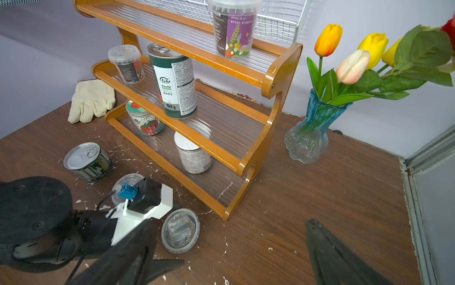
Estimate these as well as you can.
[request] what's the side-to-side gap from the fingers to the white-lidded jar seen at [124, 54]
Report lengths in meters. Just the number. Count right as positive.
[reply] -0.250
[request] remaining fingertip advance to the white-lidded jar seen at [124, 54] (meters)? Just the number.
[reply] 0.352
[request] Up or down from the gripper's aim in the wrist cam: how far to the white-lidded jar seen at [124, 54] (meters)? Just the number. Count down as positive.
[reply] -0.085
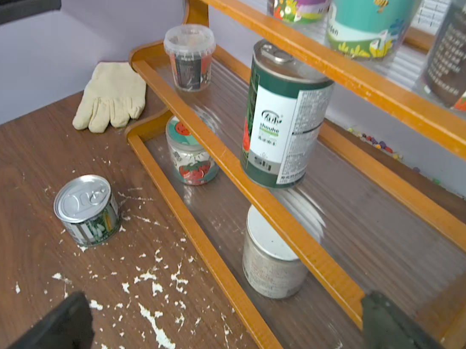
[request] what's the side-to-side gap from the fingers to the short tin can seen at [86, 208]
Report lengths in meters. Just the number. Count right as positive.
[reply] -0.191
[request] remaining fingertip advance to the short tin can seen at [86, 208] (meters)? Just the number.
[reply] 0.252
